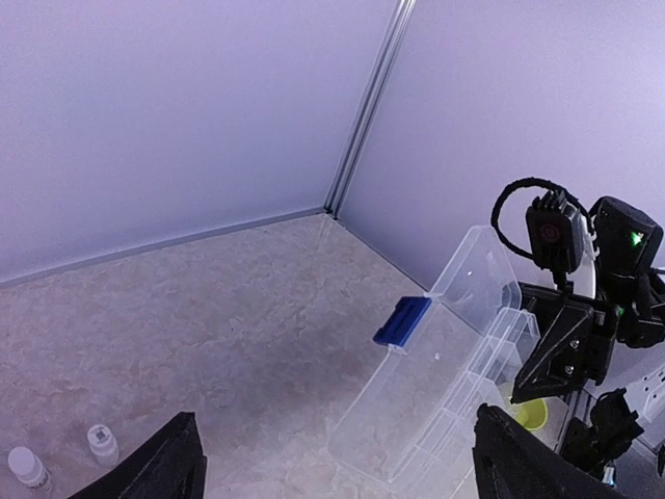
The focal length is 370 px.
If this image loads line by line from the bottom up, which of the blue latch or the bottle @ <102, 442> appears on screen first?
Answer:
The bottle
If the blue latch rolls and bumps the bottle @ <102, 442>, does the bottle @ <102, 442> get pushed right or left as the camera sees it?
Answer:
Left
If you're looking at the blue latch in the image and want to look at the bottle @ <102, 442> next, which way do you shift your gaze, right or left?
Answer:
Left
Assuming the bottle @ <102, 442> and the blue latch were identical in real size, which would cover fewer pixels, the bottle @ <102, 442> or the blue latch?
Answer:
The bottle
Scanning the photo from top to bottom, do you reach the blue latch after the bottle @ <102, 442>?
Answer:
No
